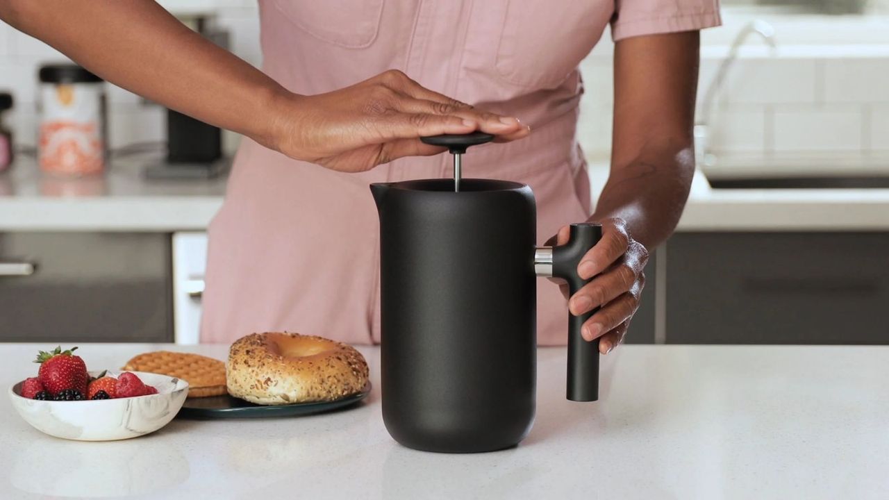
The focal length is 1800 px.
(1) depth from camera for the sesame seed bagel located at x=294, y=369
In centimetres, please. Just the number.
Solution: 133.2
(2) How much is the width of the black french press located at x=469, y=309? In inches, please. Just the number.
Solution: 5.7
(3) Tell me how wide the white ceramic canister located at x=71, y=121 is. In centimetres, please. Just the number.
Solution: 9.3
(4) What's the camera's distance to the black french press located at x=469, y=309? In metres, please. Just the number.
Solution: 1.222
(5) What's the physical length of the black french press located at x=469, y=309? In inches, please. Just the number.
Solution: 8.5
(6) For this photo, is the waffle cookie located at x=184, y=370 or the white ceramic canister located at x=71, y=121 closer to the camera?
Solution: waffle cookie
